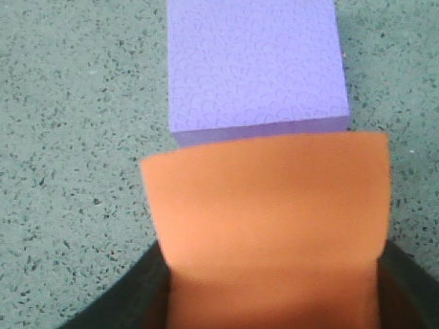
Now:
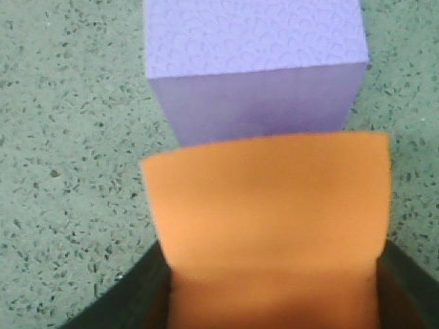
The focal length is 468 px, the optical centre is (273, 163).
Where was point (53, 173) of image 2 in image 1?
[95, 201]
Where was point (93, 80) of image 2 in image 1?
[128, 121]
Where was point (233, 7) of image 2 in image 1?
[240, 71]
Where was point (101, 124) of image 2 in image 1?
[135, 159]
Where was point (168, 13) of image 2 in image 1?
[188, 78]
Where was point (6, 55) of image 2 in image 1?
[55, 101]
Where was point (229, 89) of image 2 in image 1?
[236, 137]
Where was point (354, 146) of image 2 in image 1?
moved
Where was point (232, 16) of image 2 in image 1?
[239, 79]
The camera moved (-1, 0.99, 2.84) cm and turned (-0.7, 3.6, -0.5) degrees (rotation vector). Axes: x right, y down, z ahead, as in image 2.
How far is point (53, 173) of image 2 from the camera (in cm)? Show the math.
Match in image 1: (95, 201)
Lens distortion: small
Without the rotation = (95, 201) rotated by (0.7, -3.6, 0.5) degrees = (60, 194)
Parallax in y = 194 − 173 = 21 px
Pixels from centre = 194 − 163 = 31 px
Depth = (focal length × move down − pixels from centre × move ahead) ÷ parallax = (468 × 0.99 − 31 × 2.84) ÷ 21 = (463.32 − 88.04) ÷ 21 = 375.28 ÷ 21 = 17.9 cm
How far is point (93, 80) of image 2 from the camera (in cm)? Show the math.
Match in image 1: (128, 121)
Lens distortion: small
Without the rotation = (128, 121) rotated by (0.7, -3.6, 0.5) degrees = (95, 113)
Parallax in y = 113 − 80 = 33 px
Pixels from centre = 113 − 163 = -50 px
Depth = (focal length × move down − pixels from centre × move ahead) ÷ parallax = (468 × 0.99 − (-50) × 2.84) ÷ 33 = (463.32 − (-142)) ÷ 33 = 605.32 ÷ 33 = 18.3 cm
